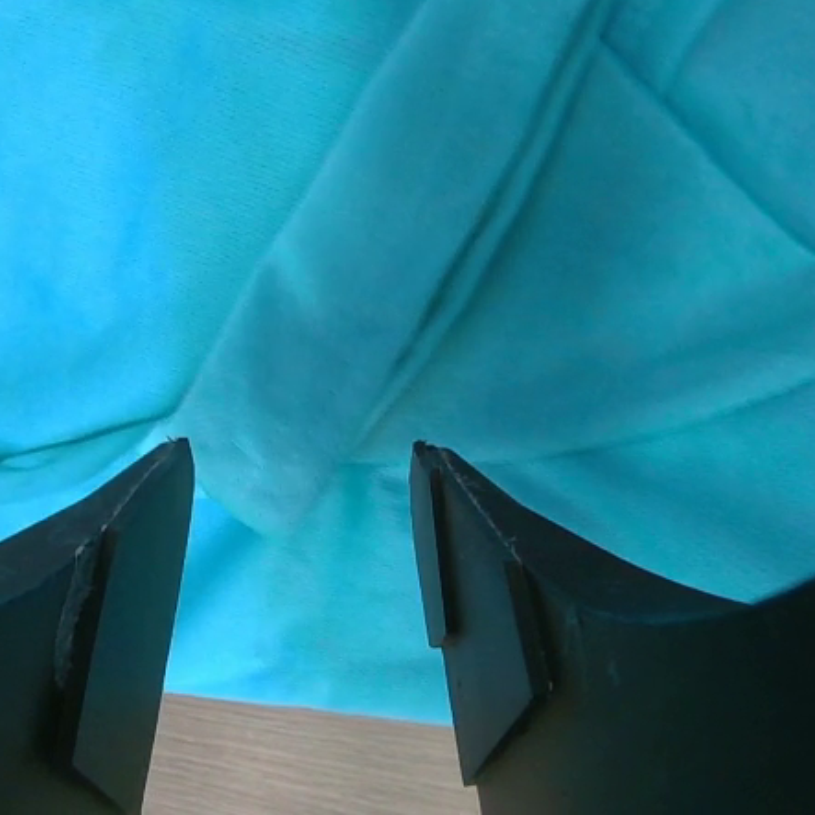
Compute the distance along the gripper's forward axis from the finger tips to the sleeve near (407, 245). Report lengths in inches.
1.7 in in the pointing direction.
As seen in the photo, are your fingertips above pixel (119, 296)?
No.
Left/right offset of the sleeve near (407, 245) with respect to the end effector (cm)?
Just about 2.3 cm to the right.
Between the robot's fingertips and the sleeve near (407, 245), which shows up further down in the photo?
The robot's fingertips are further down in the photo.
